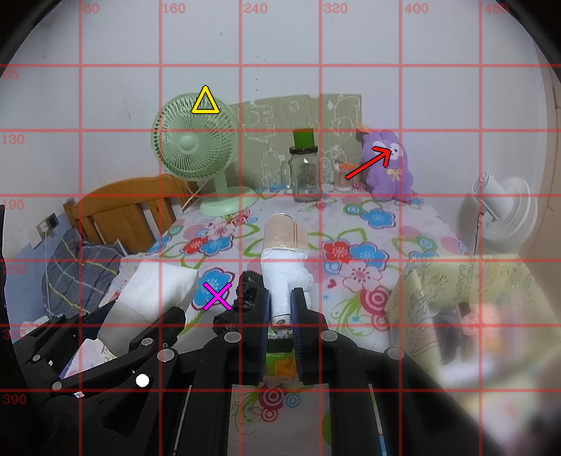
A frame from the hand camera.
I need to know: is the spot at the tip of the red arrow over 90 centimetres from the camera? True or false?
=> False.
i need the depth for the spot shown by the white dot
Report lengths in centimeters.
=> 4.9 centimetres.
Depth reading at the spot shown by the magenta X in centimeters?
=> 31.6 centimetres.
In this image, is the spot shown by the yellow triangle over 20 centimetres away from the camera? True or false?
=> True.
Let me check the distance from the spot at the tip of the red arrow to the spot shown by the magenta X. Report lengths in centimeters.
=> 53.2 centimetres.
